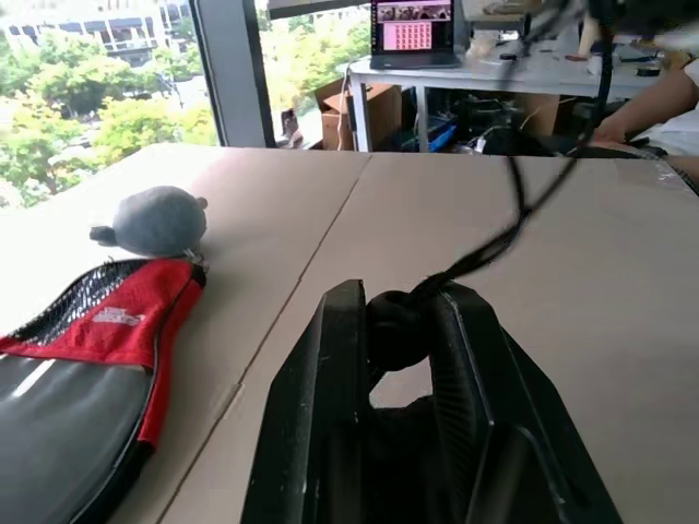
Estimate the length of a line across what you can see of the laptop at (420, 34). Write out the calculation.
Physical size ~ 20.4 cm
Edge pixels: (371, 34), (453, 34)
Apparent size = 453 - 371 = 82 px
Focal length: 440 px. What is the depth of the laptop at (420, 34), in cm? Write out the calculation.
Distance = focal length * physical size / apparent size = 440 * 20.4 / 82 = 109.5 cm
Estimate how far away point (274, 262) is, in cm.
38.2
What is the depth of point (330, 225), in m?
0.433
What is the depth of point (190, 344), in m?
0.303
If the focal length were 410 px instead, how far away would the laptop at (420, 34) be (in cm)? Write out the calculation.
Distance = focal length * physical size / apparent size = 410 * 20.4 / 82 = 102.0 cm
